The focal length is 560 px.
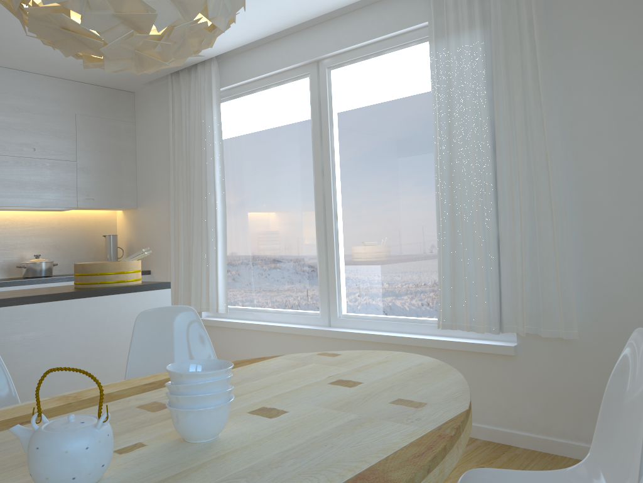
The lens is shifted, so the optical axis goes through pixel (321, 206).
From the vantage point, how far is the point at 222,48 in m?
4.40

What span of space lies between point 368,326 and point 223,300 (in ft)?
4.40

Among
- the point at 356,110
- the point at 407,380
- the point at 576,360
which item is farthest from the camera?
the point at 356,110

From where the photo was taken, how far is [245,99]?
4.60m

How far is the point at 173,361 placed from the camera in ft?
7.78

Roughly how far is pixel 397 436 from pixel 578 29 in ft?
8.04

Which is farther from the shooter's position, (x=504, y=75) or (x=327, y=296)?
(x=327, y=296)

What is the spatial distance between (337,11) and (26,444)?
3410mm

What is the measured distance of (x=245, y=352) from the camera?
4409 millimetres

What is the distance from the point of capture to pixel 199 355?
2414 millimetres

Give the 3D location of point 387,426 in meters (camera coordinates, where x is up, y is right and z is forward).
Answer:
(-0.50, 0.15, 1.26)

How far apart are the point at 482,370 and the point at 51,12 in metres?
2.80

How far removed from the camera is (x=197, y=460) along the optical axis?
1.11 m

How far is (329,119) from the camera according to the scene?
399 centimetres

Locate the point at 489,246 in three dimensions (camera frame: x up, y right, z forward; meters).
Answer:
(-0.22, 0.91, 3.01)

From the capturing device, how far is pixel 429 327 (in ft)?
11.2

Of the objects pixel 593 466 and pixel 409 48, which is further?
pixel 409 48

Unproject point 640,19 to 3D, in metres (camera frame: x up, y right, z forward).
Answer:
(0.90, 1.53, 2.66)

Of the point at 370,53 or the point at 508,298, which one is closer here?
the point at 508,298

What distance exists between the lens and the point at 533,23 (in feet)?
9.66

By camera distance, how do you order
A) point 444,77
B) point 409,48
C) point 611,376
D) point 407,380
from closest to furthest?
1. point 611,376
2. point 407,380
3. point 444,77
4. point 409,48

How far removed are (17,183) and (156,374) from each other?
135 inches

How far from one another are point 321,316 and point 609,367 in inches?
74.4
